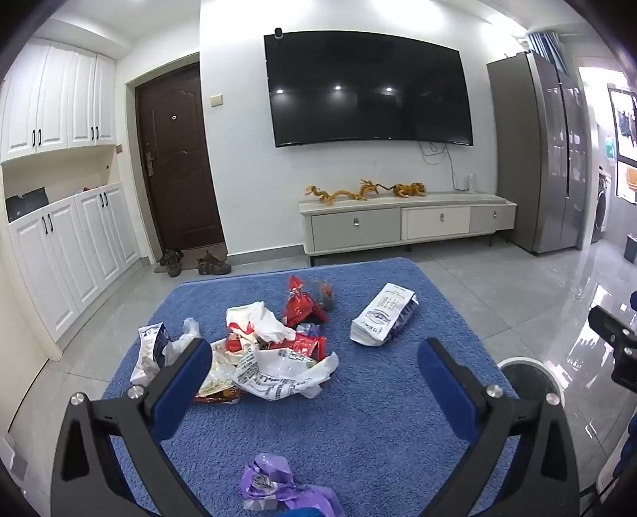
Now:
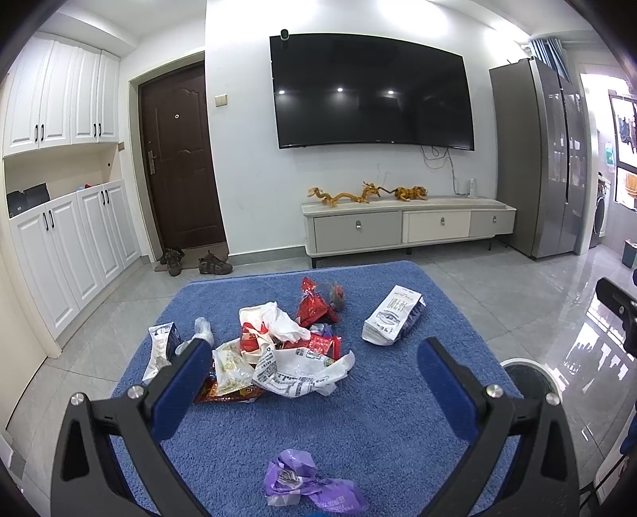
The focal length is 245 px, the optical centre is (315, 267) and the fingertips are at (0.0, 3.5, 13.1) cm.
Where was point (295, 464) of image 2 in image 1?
[270, 469]
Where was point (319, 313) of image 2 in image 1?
[304, 313]
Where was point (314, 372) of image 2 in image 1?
[296, 374]
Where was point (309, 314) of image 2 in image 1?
[295, 314]
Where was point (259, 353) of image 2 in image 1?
[241, 354]
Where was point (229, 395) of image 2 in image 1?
[213, 396]
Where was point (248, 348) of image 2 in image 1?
[233, 349]
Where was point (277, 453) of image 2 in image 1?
[255, 456]
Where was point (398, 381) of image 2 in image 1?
[386, 384]
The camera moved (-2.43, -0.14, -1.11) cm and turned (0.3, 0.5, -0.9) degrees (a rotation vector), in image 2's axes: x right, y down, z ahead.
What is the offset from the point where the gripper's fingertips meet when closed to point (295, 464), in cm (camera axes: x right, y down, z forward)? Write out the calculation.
Match in image 1: (270, 469)
Lens distortion: too large to triangulate
Depth ~ 15.5 cm
Right of the camera ~ -1.6 cm
Down from the camera ~ 16.4 cm
Offset = (right, down, depth) - fingertips = (-1.6, 16.4, 15.5) - (0.0, 3.5, 13.1) = (-1.6, 12.9, 2.4) cm
Would the fingertips close on that exact spot? no
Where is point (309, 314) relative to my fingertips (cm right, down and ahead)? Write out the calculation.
Match in image 1: (295, 314)
Lens distortion: small
With the camera's turn undone = (295, 314) rotated by (-0.3, -0.5, 0.9) degrees = (292, 315)
Shift in x = 292 - 309 = -17 px
Pixels from centre = 292 - 315 = -23 px
Depth = (focal length * move right - pixels from centre * move ahead) / shift = (245 * (-2.43) - (-23) * (-1.11)) / (-17) = (-595.35 - 25.53) / (-17) = -620.88 / (-17) = 36.5 cm
Right of the camera = (x - centre x) * depth / focal length = (309 - 315) * 36.5 / 245 = -0.9 cm
Down from the camera = (y - centre y) * depth / focal length = (314 - 267) * 36.5 / 245 = 7.0 cm
Offset = (right, down, depth) - fingertips = (-0.9, 7.0, 36.5) - (0.0, 3.5, 13.1) = (-0.9, 3.5, 23.4) cm
Would the fingertips close on that exact spot? no
